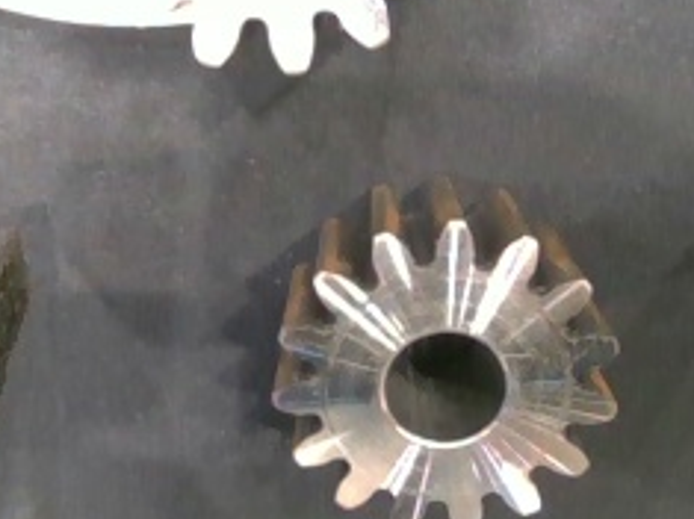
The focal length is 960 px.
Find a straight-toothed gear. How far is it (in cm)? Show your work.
Position in the image: (441, 384)
Edges: (283, 348), (602, 363)
Size in the image = √((602 - 283)² + (363 - 348)²) = 319 px
True size ≈ 3.9 cm
Distance = focal length × true size / size in the image = 960 × 3.9 / 319 = 11.7 cm
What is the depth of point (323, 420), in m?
0.119
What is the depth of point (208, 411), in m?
0.148
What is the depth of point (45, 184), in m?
0.137
